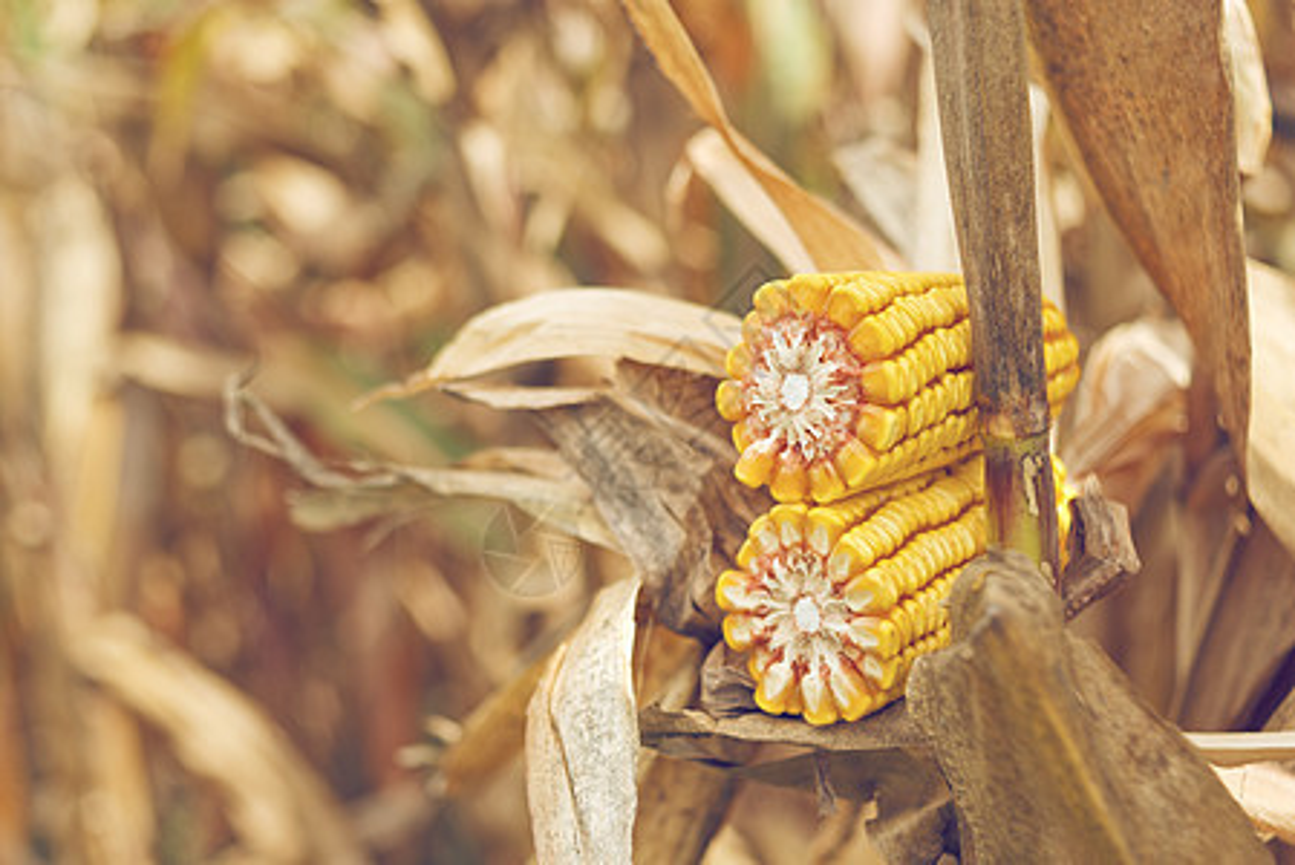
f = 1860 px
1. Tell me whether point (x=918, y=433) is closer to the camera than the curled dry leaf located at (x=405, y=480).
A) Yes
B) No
A)
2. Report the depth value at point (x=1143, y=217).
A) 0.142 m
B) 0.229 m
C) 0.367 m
C)
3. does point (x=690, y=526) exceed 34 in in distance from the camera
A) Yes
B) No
B)
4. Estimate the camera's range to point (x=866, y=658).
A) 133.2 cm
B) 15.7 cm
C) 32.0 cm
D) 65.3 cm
C)
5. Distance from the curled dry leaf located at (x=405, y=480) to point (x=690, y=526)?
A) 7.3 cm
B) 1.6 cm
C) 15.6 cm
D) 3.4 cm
A)
